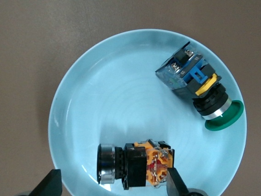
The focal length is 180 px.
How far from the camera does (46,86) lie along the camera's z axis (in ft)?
0.572

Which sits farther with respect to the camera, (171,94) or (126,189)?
(171,94)

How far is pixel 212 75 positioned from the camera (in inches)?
6.04

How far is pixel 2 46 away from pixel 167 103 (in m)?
0.171

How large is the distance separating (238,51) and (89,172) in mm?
196

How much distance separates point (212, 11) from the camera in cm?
19.0

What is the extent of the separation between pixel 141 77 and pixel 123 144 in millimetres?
68

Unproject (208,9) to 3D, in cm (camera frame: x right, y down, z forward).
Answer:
(8.1, -9.1, 19.0)

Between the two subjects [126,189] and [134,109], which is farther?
[134,109]

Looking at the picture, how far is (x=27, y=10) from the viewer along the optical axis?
0.174 meters

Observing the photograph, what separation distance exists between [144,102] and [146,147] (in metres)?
0.045

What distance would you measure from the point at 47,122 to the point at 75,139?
3.3 centimetres

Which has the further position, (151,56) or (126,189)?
(151,56)

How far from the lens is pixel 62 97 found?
0.160 m

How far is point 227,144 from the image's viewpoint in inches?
7.12

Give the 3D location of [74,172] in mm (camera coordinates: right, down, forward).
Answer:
(-52, 69, 160)

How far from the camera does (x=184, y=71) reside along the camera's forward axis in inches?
5.96

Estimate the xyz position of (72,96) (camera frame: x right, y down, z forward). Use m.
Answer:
(-0.055, -0.001, 0.168)

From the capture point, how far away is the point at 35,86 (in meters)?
0.174

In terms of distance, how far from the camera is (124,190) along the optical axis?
16.9 cm

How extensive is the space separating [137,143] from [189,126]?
0.059 meters
